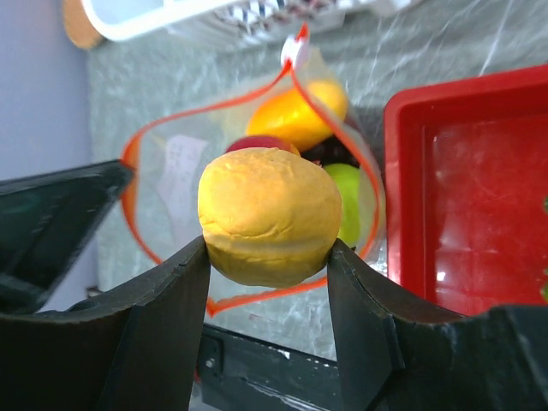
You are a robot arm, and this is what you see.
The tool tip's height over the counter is 25.0 cm.
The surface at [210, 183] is 27.7 cm above the counter.
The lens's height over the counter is 37.1 cm.
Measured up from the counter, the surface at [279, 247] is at 27.1 cm.
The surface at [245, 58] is 0.0 cm above the counter.
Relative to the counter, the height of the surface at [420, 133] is 2.2 cm.
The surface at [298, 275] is 26.2 cm above the counter.
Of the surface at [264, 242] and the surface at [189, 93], the surface at [189, 93] is lower.
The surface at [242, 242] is 27.7 cm above the counter.
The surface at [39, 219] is 29.3 cm above the counter.
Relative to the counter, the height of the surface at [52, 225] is 28.8 cm.
